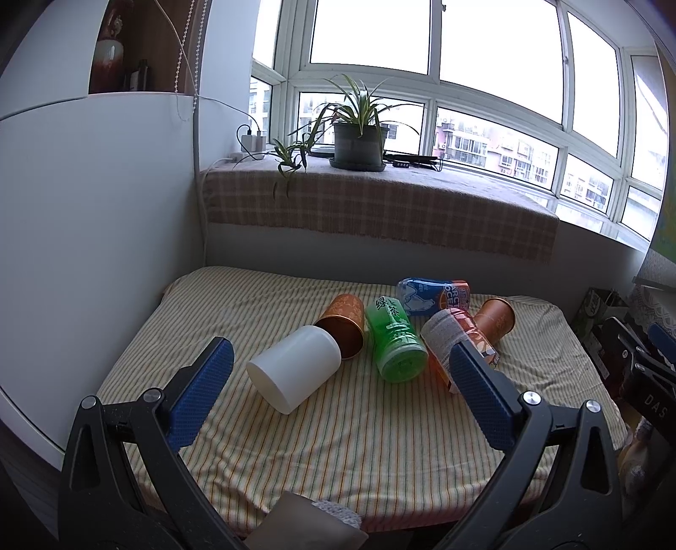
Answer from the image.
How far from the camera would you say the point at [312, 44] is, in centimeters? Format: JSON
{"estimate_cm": 91.1}
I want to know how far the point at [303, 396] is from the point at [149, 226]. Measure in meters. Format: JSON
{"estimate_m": 0.433}
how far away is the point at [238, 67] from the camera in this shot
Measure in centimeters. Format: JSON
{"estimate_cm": 55.7}
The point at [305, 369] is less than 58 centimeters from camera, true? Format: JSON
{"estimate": true}
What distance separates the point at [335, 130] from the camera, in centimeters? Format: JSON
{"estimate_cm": 59.2}
